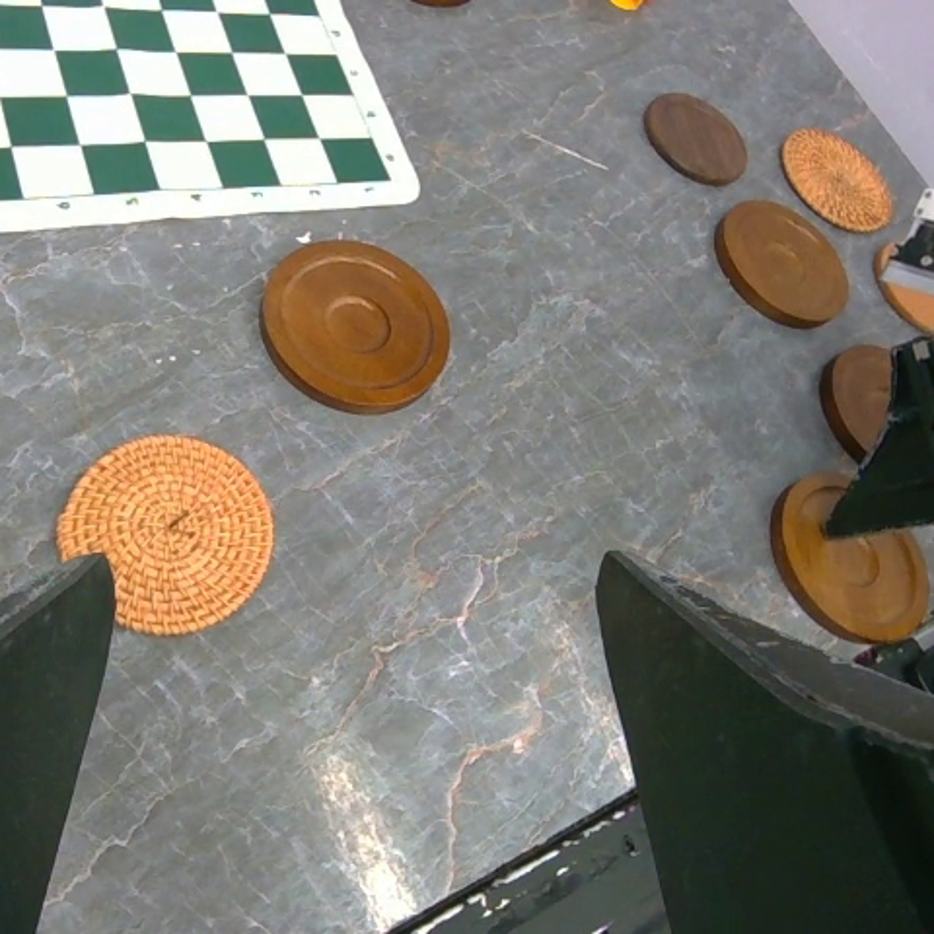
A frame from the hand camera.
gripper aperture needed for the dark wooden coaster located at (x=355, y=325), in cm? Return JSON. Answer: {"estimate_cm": 10.7}
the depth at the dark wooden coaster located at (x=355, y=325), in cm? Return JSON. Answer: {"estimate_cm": 47.8}
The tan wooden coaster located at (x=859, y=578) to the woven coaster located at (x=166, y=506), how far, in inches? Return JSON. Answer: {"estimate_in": 16.4}
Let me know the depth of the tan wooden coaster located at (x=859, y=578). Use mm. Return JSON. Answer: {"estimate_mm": 513}
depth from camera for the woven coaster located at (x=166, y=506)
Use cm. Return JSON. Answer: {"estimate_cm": 40.0}
